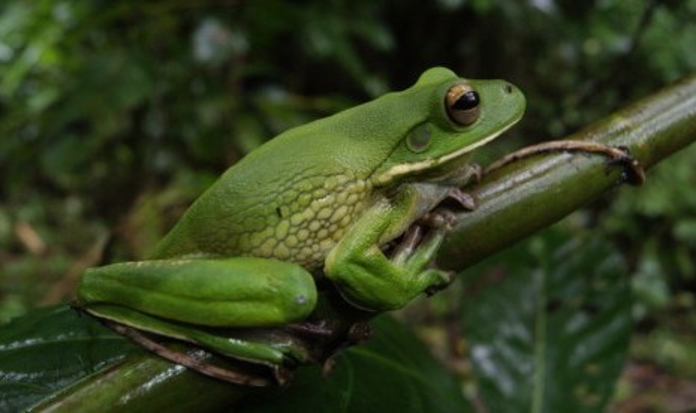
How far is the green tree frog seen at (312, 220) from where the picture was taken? 7.6 inches
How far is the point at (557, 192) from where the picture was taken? 6.3 inches
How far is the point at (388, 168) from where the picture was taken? 7.8 inches
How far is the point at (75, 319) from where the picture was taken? 6.7 inches
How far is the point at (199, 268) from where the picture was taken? 6.9 inches
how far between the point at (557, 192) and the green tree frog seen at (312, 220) 2.0 inches
